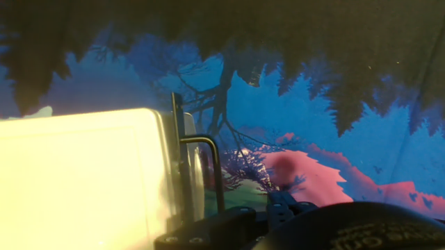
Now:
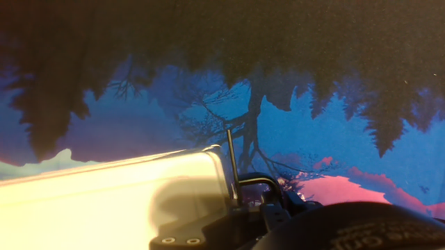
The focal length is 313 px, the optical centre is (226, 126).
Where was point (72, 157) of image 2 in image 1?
[53, 114]
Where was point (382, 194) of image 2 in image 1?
[338, 171]
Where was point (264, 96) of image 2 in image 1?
[235, 71]
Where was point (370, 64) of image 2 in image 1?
[338, 48]
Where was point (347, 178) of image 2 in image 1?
[306, 154]
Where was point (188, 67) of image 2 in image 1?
[165, 38]
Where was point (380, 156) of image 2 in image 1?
[339, 136]
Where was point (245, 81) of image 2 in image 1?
[219, 55]
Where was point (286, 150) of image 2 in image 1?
[251, 123]
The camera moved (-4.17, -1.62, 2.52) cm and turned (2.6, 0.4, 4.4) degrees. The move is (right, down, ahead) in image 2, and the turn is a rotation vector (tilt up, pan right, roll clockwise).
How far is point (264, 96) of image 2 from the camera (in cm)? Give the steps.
Match in image 1: (235, 71)
Lens distortion: small
With the camera's turn undone = (235, 71) rotated by (-2.6, -0.4, -4.4) degrees = (229, 85)
Shift in x = 229 - 264 = -35 px
Pixels from centre = 229 - 226 = 3 px
Depth = (focal length * move right - pixels from centre * move ahead) / shift = (313 * (-4.17) - 3 * 2.52) / (-35) = (-1305.21 - 7.56) / (-35) = -1312.77 / (-35) = 37.5 cm
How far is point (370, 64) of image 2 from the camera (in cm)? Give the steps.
Match in image 1: (338, 48)
Lens distortion: small
With the camera's turn undone = (338, 48) rotated by (-2.6, -0.4, -4.4) degrees = (329, 55)
Shift in x = 329 - 370 = -41 px
Pixels from centre = 329 - 226 = 103 px
Depth = (focal length * move right - pixels from centre * move ahead) / shift = (313 * (-4.17) - 103 * 2.52) / (-41) = (-1305.21 - 259.56) / (-41) = -1564.77 / (-41) = 38.2 cm
